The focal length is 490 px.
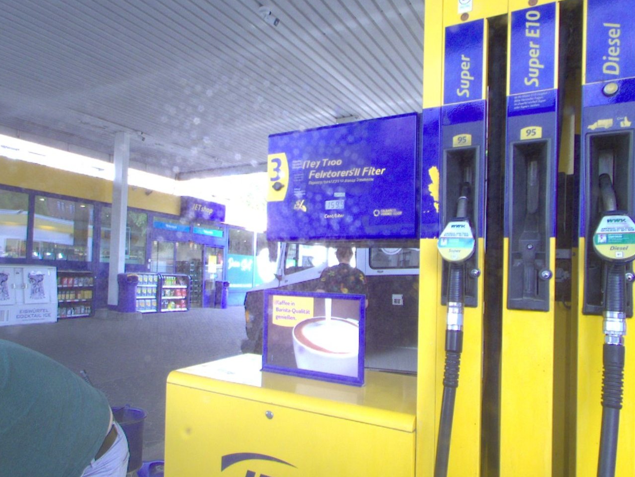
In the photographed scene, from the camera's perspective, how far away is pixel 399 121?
128 cm

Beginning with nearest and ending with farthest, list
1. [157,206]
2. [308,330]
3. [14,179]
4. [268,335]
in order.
[308,330] < [268,335] < [14,179] < [157,206]

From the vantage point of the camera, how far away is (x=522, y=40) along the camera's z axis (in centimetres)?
117

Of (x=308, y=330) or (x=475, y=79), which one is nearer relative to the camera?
(x=475, y=79)

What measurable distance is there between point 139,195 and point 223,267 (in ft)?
15.3

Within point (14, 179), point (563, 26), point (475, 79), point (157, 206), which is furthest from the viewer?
point (157, 206)

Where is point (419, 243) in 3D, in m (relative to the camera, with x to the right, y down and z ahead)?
(0.25, 0.01, 1.24)

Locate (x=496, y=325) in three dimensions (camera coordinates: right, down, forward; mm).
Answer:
(1734, 830, 5004)

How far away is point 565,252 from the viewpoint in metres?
1.25

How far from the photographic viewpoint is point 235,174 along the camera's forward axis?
53.3 ft

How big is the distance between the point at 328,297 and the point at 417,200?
3.63 meters

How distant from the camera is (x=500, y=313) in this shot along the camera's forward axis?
4981 mm

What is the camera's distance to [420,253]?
4.45 ft

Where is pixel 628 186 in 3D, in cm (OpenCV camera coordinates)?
(76, -12, 131)

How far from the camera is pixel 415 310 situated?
5382mm

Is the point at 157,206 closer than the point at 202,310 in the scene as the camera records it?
Yes

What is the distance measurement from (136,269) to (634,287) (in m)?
13.6

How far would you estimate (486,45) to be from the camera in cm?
142

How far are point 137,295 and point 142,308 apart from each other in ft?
4.01

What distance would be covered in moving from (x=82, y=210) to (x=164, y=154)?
9.95 feet

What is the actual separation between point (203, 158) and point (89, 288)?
17.5 feet

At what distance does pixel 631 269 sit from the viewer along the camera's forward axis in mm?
1134

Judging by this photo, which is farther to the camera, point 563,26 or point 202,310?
point 202,310
